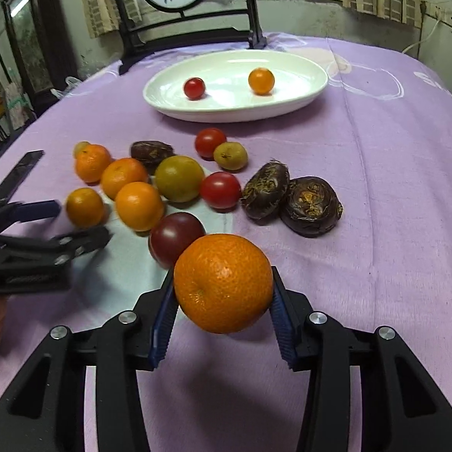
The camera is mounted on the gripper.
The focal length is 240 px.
Pick the nearer of the round orange at (223, 283) and the yellowish orange at (85, 207).
=> The round orange.
I'd like to know the distance between the round orange at (223, 283) and the dish at (300, 101). Give it in metres.
=> Approx. 0.211 m.
What gripper opening do I need for the round orange at (223, 283) in metres?
=> Approx. 0.042 m.
What's the distance to the dish at (300, 101) from the camera position in metres?
=> Approx. 0.221 m.
